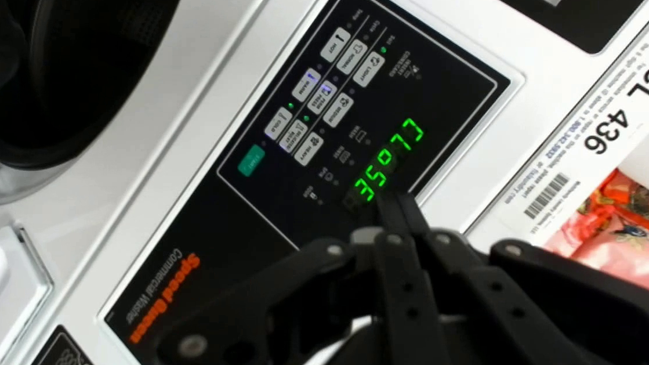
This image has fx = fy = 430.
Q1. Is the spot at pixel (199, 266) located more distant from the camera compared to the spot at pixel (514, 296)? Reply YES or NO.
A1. YES

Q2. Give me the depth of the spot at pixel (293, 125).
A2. It's roughly 30.4 centimetres from the lens.

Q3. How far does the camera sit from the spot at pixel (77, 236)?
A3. 37.5 centimetres from the camera.

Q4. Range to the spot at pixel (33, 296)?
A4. Approximately 37.4 centimetres.

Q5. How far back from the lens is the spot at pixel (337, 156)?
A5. It's about 29.4 centimetres away.

